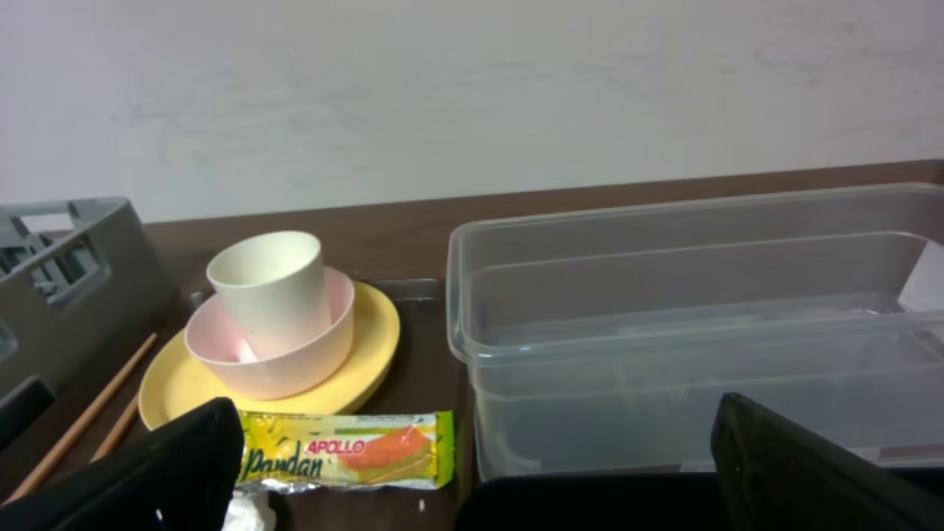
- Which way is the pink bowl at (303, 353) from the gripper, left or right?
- Left
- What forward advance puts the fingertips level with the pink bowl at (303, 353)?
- 7.3 inches
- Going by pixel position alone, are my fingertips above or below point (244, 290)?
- Below
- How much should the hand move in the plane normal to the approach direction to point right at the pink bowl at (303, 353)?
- 4.2 inches to the left / 4.3 inches down
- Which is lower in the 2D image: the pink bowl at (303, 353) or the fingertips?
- The fingertips
